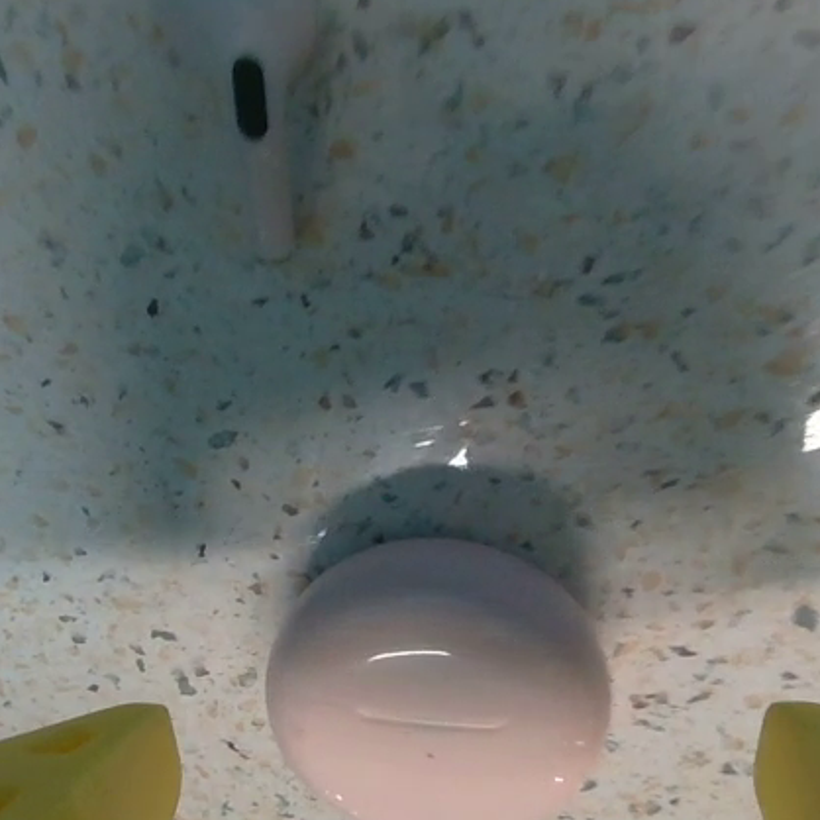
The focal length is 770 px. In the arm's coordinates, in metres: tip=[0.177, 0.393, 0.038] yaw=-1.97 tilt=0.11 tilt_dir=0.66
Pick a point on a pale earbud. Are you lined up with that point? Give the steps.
Pale earbud: at (271, 116)
Going straight down, the gripper lands at: (470, 701)
Offset right in the picture ≈ -0.020 m
Offset up in the picture ≈ 0.070 m
Picture right, in the arm's axes = (cos(yaw), sin(yaw)) = (cos(-1.97), sin(-1.97)) = (-0.389, -0.921)
Picture up, in the arm's axes = (-sin(yaw), cos(yaw)) = (0.921, -0.389)
Move = offset right × picture right + offset up × picture up = -0.020 × (-0.389, -0.921) + 0.070 × (0.921, -0.389) = (0.072, -0.009) m
Target = tip + move = (0.177, 0.393) + (0.072, -0.009) = (0.249, 0.384) m
Distance to move = √(0.072² + (-0.009)²) = 0.073 m
Lined up (within 0.02 m)? 0.073 ≥ 0.02, so no
